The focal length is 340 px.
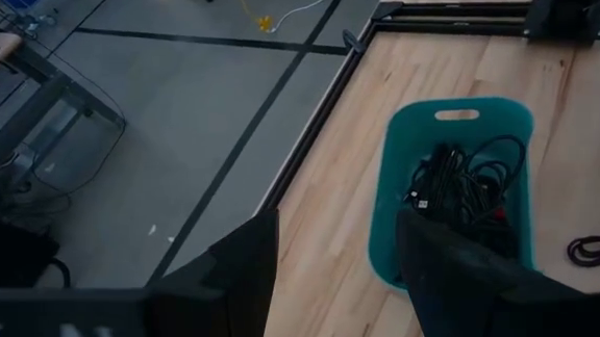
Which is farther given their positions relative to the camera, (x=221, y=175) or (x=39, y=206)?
(x=39, y=206)

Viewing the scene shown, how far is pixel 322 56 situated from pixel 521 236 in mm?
1970

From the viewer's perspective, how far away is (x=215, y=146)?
2.172 meters

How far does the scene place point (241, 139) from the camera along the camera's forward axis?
2107mm

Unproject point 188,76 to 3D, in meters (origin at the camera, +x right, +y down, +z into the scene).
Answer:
(-0.896, -0.739, 2.729)

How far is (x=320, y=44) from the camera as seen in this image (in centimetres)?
229.3

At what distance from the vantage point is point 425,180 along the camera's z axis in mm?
529

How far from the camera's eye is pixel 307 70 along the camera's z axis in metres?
2.201

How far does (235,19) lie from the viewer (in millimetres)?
2913

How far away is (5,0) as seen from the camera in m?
3.823

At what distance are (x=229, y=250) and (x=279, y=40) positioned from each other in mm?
2615

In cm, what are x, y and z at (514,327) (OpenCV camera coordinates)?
(3.5, 2.6, 5.4)

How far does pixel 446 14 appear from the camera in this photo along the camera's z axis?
2.387ft

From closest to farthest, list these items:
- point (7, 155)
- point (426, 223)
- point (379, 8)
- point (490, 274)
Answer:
point (490, 274) → point (426, 223) → point (379, 8) → point (7, 155)

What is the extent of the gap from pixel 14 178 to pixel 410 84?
3084mm

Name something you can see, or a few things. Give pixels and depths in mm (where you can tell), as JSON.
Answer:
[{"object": "wooden counter", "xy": [330, 197], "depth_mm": 616}, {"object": "teal plastic bin", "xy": [386, 204], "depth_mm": 488}, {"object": "yellow cord", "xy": [266, 24]}]

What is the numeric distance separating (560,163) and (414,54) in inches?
14.20

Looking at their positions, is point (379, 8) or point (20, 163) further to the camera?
point (20, 163)
